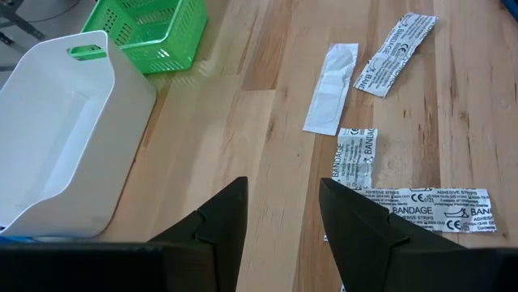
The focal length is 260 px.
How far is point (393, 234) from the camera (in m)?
0.062
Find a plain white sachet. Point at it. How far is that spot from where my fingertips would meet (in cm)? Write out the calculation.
Where the fingertips would meet: at (285, 194), depth ≈ 11.0 cm
Plain white sachet: at (330, 99), depth ≈ 22.8 cm
Forward = object depth − fingertip depth = 22.8 − 11.0 = 11.8 cm
Right of the fingertips ≈ 5.1 cm
Down from the fingertips ≈ -6.2 cm
Straight-line distance = √(forward² + right² + down²) = √(11.8² + 5.1² + (-6.2)²) = 14.3 cm
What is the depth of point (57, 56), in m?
0.302
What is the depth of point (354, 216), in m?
0.074
